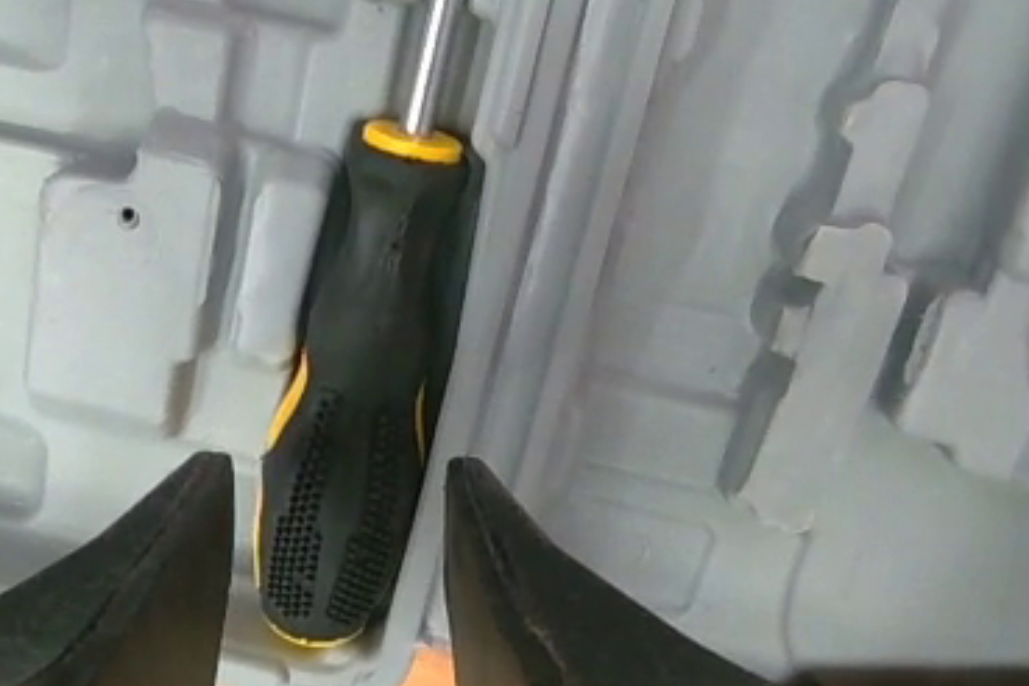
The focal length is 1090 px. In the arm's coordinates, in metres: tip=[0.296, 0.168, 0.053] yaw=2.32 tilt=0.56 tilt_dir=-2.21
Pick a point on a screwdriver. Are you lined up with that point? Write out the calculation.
Screwdriver: at (344, 461)
Going straight down, the gripper lands at: (346, 453)
Error right in the image ≈ -0.001 m
Error up in the image ≈ -0.001 m
Image right, in the arm's axes = (cos(yaw), sin(yaw)) = (cos(2.32), sin(2.32)) = (-0.681, 0.732)
Image up, in the arm's axes = (-sin(yaw), cos(yaw)) = (-0.732, -0.681)
Move = error right × image right + error up × image up = -0.001 × (-0.681, 0.732) + (-0.001) × (-0.732, -0.681) = (0.001, 0.000) m
Goal = tip + move = (0.296, 0.168) + (0.001, 0.000) = (0.297, 0.168) m
Distance to move = √(0.001² + 0.000²) = 0.001 m
Lined up (within 0.02 m)? 0.001 < 0.02, so yes
